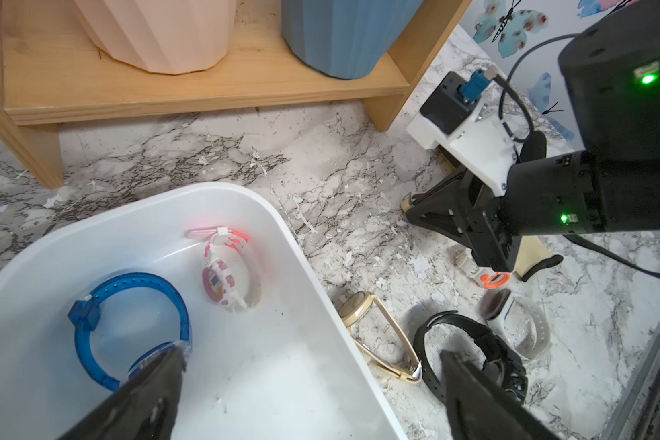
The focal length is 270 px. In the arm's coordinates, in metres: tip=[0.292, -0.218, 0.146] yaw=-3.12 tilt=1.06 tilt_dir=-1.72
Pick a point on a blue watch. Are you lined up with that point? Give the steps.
Blue watch: pixel (84, 314)
Going straight down, the gripper lands at: (258, 379)
Error right in the picture ≈ -0.118 m
Error up in the picture ≈ 0.032 m
Picture right, in the arm's axes = (cos(yaw), sin(yaw)) = (cos(-3.12), sin(-3.12)) = (-1.000, -0.022)
Picture up, in the arm's axes = (-sin(yaw), cos(yaw)) = (0.022, -1.000)
Move = error right × picture right + error up × picture up = -0.118 × (-1.000, -0.022) + 0.032 × (0.022, -1.000) = (0.119, -0.029) m
New position = tip + move = (0.292, -0.218) + (0.119, -0.029) = (0.411, -0.247) m
Distance to move = √(0.119² + (-0.029)²) = 0.122 m
Lined up (within 0.02 m)? 0.122 ≥ 0.02, so no
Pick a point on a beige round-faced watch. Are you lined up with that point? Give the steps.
Beige round-faced watch: pixel (400, 372)
Going straight down, the gripper lands at: (258, 379)
Error right in the picture ≈ 0.116 m
Error up in the picture ≈ 0.005 m
Picture right, in the arm's axes = (cos(yaw), sin(yaw)) = (cos(-3.12), sin(-3.12)) = (-1.000, -0.022)
Picture up, in the arm's axes = (-sin(yaw), cos(yaw)) = (0.022, -1.000)
Move = error right × picture right + error up × picture up = 0.116 × (-1.000, -0.022) + 0.005 × (0.022, -1.000) = (-0.116, -0.008) m
New position = tip + move = (0.292, -0.218) + (-0.116, -0.008) = (0.176, -0.226) m
Distance to move = √((-0.116)² + (-0.008)²) = 0.116 m
Lined up (within 0.02 m)? 0.116 ≥ 0.02, so no
